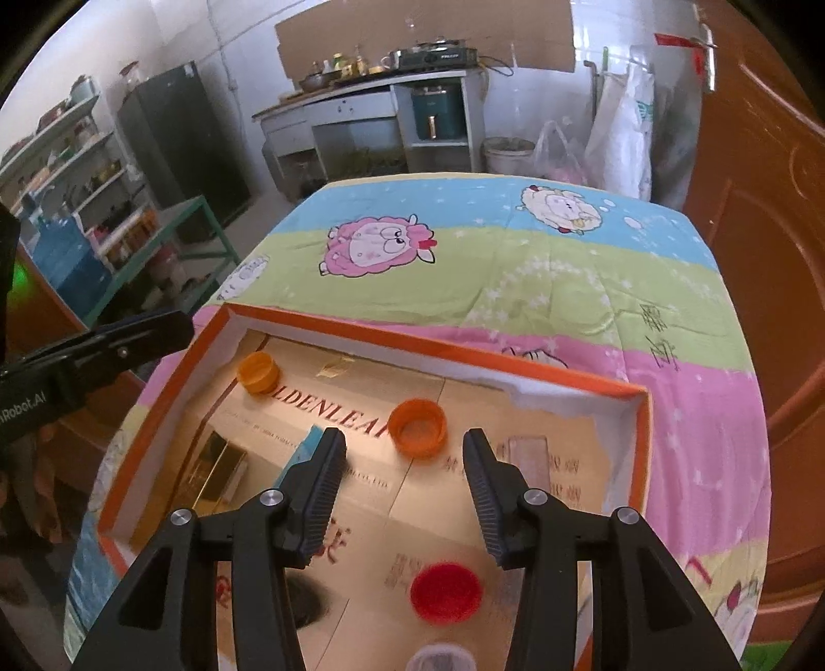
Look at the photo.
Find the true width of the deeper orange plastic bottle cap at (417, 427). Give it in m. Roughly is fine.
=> 0.03 meters.
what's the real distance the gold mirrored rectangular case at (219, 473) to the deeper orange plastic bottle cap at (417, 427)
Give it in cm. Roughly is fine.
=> 12 centimeters.
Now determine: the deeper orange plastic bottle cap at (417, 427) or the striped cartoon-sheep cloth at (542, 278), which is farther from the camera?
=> The striped cartoon-sheep cloth.
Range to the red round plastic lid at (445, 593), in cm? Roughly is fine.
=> 11 centimeters.
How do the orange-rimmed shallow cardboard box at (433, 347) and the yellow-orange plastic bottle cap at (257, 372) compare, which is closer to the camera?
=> The orange-rimmed shallow cardboard box.
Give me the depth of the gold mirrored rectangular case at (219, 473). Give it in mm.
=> 157 millimeters.
